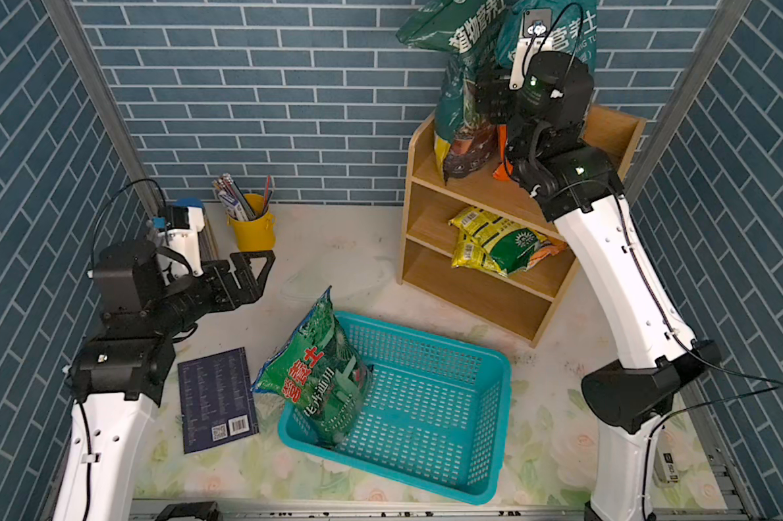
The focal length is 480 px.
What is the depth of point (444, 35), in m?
0.657
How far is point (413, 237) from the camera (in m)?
0.963
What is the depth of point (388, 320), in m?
1.034
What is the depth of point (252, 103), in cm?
103.3
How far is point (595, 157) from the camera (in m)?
0.528
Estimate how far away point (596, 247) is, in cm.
50.4
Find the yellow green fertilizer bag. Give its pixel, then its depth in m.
(484, 240), 0.886 m
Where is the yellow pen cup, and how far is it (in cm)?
(253, 236), 111.0 cm
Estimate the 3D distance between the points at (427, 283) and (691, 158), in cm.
60.4
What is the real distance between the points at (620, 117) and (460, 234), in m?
0.337
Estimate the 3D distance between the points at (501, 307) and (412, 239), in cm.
25.3
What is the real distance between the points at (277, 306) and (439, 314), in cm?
35.3
